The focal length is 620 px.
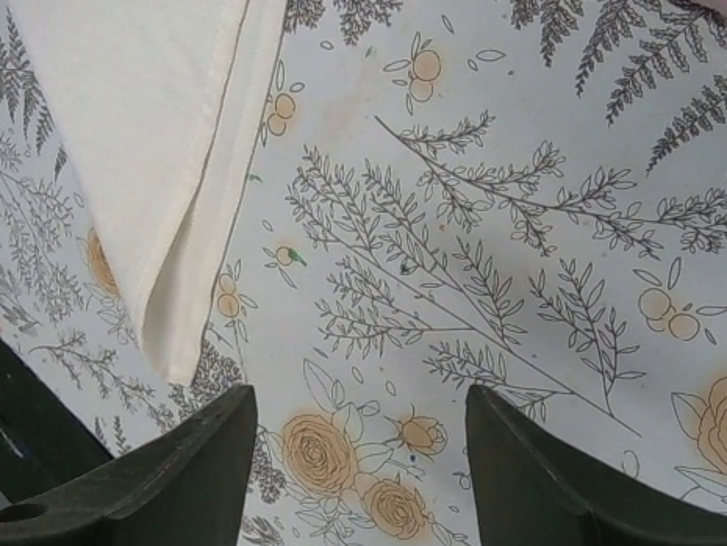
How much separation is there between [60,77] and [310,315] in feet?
0.584

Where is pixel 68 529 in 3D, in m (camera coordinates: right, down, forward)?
(-0.030, 0.026, 0.061)

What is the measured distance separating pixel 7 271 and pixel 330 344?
0.237m

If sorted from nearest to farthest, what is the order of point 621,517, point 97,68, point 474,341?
1. point 621,517
2. point 474,341
3. point 97,68

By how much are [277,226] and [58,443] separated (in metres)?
0.240

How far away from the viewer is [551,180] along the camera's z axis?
0.635 feet

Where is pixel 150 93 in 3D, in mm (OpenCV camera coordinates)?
(-94, -79, 277)

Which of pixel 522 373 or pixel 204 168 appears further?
pixel 204 168

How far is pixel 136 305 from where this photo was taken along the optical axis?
0.988 ft

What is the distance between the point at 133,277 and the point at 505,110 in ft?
0.640

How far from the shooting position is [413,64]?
21.1cm

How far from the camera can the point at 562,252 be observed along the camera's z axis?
196 mm

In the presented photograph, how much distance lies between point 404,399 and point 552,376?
2.36 inches

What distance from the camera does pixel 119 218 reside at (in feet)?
1.000

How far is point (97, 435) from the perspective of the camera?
1.164 ft

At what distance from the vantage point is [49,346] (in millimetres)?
362

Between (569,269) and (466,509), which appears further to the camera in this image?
(466,509)

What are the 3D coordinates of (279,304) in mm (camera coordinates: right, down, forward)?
(-36, 14, 262)

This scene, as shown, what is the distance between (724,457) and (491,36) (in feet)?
0.483

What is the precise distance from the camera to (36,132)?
32.9 cm

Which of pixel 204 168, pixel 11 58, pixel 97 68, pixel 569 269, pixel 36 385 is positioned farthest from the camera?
pixel 36 385

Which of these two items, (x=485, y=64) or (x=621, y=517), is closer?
(x=621, y=517)

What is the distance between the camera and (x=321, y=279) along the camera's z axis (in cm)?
24.8
